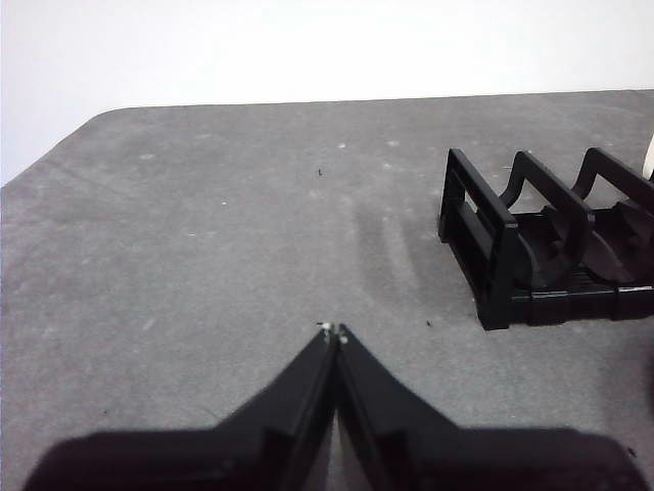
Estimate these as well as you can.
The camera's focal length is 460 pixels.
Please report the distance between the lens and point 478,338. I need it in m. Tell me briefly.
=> The distance between the lens and point 478,338 is 0.295 m.
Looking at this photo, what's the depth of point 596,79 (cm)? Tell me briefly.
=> Seen from the camera, point 596,79 lies at a depth of 75.6 cm.
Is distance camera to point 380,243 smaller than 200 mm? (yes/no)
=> no
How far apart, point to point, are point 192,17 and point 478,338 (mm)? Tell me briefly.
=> The estimated distance from point 478,338 to point 192,17 is 621 mm.
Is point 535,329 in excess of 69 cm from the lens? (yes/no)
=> no
